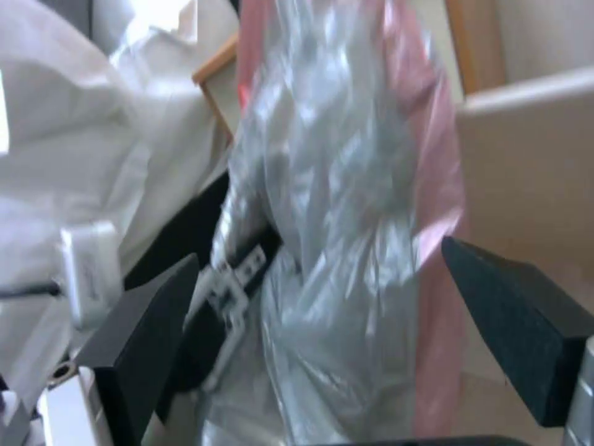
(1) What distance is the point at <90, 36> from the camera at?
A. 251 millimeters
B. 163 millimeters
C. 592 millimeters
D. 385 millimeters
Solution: C
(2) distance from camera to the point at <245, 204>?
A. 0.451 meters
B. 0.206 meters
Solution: B
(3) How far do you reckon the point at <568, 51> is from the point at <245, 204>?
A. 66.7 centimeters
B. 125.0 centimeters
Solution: A
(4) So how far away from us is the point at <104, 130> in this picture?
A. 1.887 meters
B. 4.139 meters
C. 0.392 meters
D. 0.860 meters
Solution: C
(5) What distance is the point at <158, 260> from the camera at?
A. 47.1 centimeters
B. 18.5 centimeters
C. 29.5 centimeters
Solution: A
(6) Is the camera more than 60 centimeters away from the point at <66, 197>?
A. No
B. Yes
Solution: A
